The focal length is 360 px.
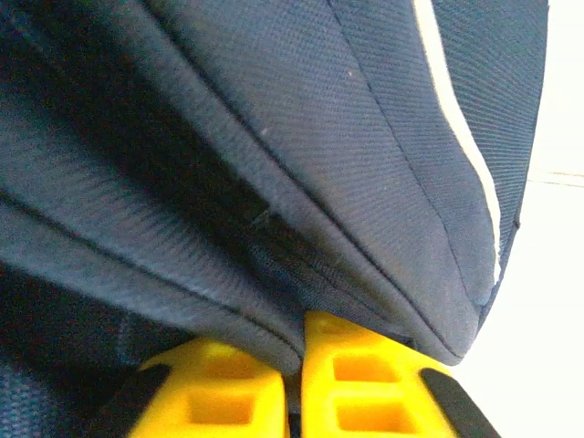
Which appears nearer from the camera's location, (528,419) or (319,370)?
(319,370)

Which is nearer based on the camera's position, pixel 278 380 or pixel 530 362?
pixel 278 380

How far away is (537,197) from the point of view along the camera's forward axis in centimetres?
68.3

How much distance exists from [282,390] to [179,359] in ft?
0.067

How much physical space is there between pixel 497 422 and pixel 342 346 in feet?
2.100

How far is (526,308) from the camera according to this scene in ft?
1.976

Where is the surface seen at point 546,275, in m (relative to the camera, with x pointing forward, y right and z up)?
(0.612, 0.442, -0.100)

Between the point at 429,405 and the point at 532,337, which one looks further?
the point at 532,337

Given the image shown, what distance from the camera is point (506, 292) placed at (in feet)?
2.059

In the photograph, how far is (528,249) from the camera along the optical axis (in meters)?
0.645

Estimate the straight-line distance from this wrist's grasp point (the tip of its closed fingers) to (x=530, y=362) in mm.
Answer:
638

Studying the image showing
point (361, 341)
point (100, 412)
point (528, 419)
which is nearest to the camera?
point (100, 412)

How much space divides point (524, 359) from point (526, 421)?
89mm

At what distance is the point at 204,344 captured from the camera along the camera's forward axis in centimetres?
7.1

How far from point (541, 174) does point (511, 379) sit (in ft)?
1.260

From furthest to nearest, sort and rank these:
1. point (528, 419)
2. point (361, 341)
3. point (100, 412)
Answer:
point (528, 419) → point (361, 341) → point (100, 412)

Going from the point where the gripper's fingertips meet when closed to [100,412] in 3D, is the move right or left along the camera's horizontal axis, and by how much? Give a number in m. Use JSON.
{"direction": "left", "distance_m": 0.029}

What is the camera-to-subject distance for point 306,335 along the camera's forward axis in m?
0.075

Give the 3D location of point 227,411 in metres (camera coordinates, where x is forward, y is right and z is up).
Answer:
(0.059, -0.010, -0.032)

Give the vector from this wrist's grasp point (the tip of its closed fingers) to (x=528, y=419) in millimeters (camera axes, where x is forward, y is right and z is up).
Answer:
(438, 358, -274)

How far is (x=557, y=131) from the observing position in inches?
23.32

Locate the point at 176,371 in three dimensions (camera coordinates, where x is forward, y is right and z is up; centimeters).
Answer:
(6.1, -2.0, -2.7)

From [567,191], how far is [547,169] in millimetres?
53

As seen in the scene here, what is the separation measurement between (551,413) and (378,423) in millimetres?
648

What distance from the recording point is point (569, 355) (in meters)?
0.546

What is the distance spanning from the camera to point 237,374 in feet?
0.205

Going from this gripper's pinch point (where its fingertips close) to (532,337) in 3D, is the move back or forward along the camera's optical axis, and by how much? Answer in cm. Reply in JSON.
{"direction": "forward", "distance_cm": 48.3}
